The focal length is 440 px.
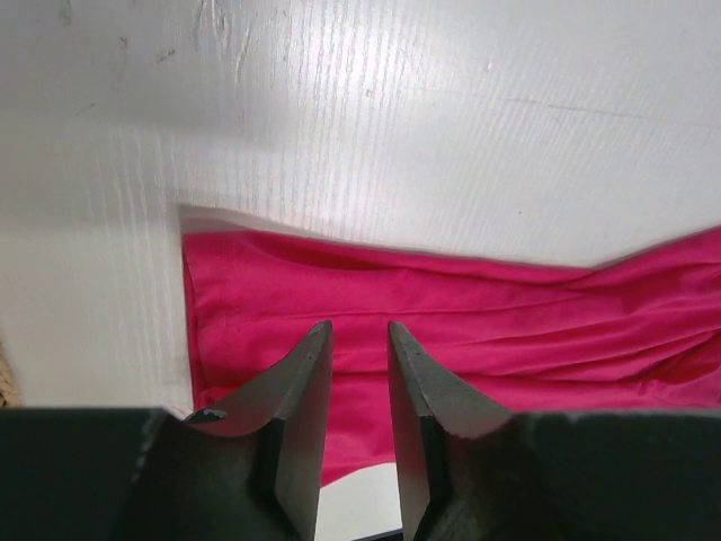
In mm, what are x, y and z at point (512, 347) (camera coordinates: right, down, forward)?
(105, 46, 297)

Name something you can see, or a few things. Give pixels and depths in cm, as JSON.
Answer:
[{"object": "crimson t-shirt", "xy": [473, 310], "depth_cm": 25.9}]

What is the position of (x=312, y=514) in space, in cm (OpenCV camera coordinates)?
(-1.0, 5.5, 10.3)

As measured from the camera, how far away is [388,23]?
0.527 feet

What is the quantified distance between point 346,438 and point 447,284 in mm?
125

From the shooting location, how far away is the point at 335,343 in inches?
9.86

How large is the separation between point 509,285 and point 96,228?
213 mm

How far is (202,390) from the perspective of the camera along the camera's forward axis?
0.245m

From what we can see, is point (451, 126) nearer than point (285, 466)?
No

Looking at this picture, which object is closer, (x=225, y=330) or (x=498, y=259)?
(x=225, y=330)

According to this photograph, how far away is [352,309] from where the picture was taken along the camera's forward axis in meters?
0.238

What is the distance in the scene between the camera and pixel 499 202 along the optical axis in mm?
228

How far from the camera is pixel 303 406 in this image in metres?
0.086

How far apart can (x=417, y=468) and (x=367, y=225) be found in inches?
6.05

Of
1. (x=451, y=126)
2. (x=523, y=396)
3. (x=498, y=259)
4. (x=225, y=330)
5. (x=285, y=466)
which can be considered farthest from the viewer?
(x=523, y=396)

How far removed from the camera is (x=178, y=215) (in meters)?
0.185

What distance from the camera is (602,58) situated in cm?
19.3

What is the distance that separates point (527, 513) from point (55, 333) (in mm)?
228
